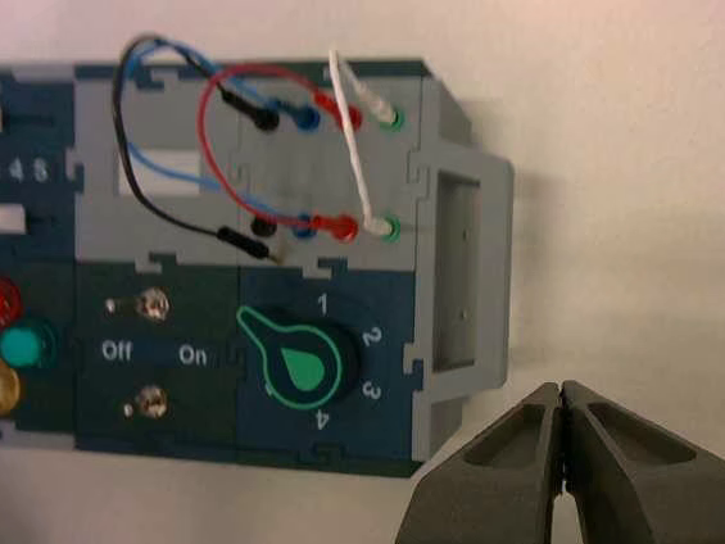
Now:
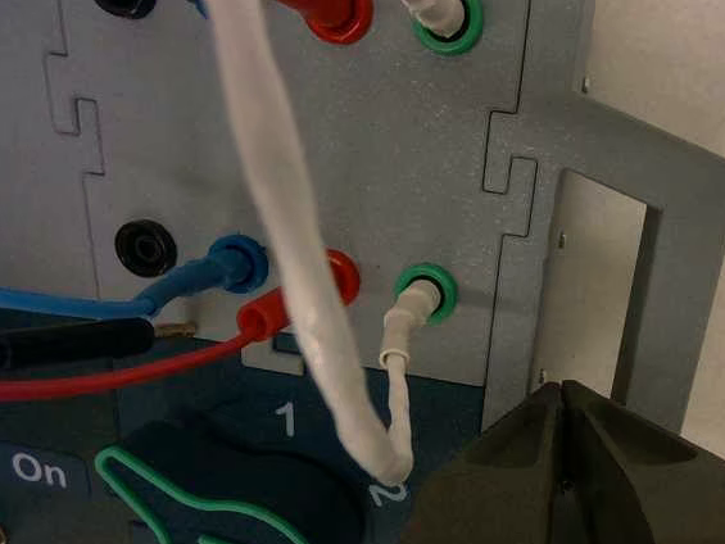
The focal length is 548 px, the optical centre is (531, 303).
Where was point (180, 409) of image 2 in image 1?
[270, 307]
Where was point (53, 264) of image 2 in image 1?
[218, 240]
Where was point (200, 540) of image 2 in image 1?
[282, 351]
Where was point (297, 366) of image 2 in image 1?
[328, 274]
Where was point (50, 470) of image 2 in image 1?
[199, 353]
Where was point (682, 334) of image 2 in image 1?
[497, 233]
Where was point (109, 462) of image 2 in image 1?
[243, 313]
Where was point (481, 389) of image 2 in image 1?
[413, 273]
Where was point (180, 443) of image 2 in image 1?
[272, 313]
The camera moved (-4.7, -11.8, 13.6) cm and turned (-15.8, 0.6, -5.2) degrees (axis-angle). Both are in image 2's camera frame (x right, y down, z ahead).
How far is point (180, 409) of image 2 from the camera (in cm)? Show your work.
In image 1: (270, 307)
Lens distortion: small
Corrected for the turn = (270, 307) rotated by (15.8, -0.6, 5.2) degrees = (259, 126)
Parallax in y = 126 - 409 = -283 px
Pixels from centre = 126 - 303 = -177 px
Depth = (focal length * move down - pixels from centre * move ahead) / parallax = (548 * (-11.8) - (-177) * 13.6) / (-283) = (-6466.4 - (-2407.2)) / (-283) = -4059.2 / (-283) = 14.3 cm
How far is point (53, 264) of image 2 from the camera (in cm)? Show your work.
In image 1: (218, 240)
Lens distortion: small
Corrected for the turn = (218, 240) rotated by (15.8, -0.6, 5.2) degrees = (199, 45)
Parallax in y = 45 - 264 = -219 px
Pixels from centre = 45 - 303 = -258 px
Depth = (focal length * move down - pixels from centre * move ahead) / parallax = (548 * (-11.8) - (-258) * 13.6) / (-219) = (-6466.4 - (-3508.8)) / (-219) = -2957.6 / (-219) = 13.5 cm
